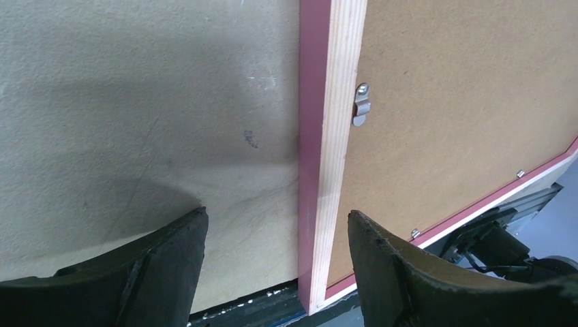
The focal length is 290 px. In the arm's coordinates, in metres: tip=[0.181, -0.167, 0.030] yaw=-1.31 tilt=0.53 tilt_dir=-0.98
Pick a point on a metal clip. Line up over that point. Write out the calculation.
Metal clip: pixel (362, 93)
Spot straight below the gripper: (257, 190)
Gap right in the picture ~ 0.055 m
Gap up in the picture ~ 0.048 m
Picture right, in the arm's axes = (cos(yaw), sin(yaw)) = (cos(-1.31), sin(-1.31)) = (0.258, -0.966)
Picture up, in the arm's axes = (-sin(yaw), cos(yaw)) = (0.966, 0.258)
Move = gap right * picture right + gap up * picture up = 0.055 * (0.258, -0.966) + 0.048 * (0.966, 0.258) = (0.061, -0.041) m
Goal = tip + move = (0.181, -0.167) + (0.061, -0.041) = (0.242, -0.208) m
Length of the move = sqrt(0.061**2 + (-0.041)**2) = 0.073 m
Lined up already (within 0.02 m)? 0.073 >= 0.02, so no
